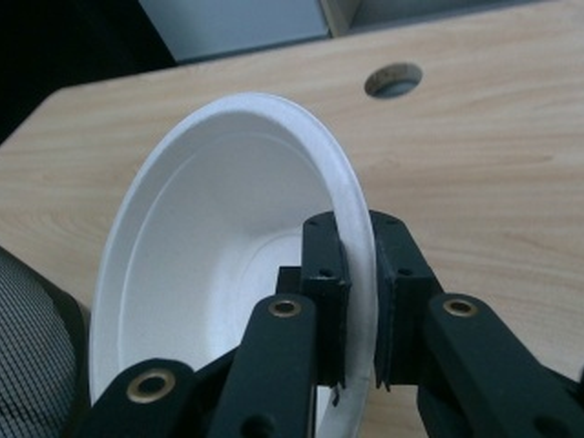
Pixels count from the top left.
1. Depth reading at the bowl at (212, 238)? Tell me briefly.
It's about 0.199 m away.
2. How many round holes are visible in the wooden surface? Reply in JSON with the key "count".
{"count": 1}
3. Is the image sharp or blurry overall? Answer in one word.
Blurry
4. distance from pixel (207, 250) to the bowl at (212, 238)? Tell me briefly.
roughly 0.007 m
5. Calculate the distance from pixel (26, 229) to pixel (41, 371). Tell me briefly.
About 0.244 m, straight-line.
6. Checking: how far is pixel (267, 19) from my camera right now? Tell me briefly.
1.595 m or so.
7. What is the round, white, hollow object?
A bowl
